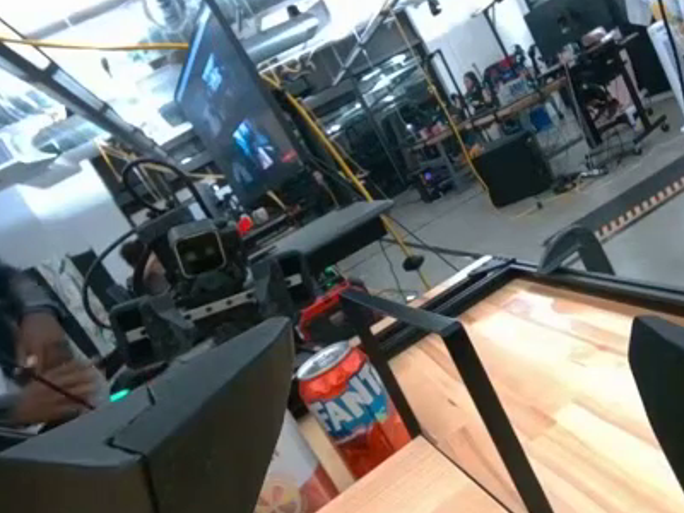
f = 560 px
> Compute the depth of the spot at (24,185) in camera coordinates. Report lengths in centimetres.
It's roughly 442.0 centimetres from the lens.
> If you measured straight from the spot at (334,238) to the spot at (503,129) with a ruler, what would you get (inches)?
159.0 inches or so.
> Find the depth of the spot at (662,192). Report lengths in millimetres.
Roughly 3216 millimetres from the viewpoint.
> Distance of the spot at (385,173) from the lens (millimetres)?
Close to 5140 millimetres.
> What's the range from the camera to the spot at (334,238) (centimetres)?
About 116.3 centimetres from the camera.
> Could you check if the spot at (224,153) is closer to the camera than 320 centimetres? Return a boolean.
True
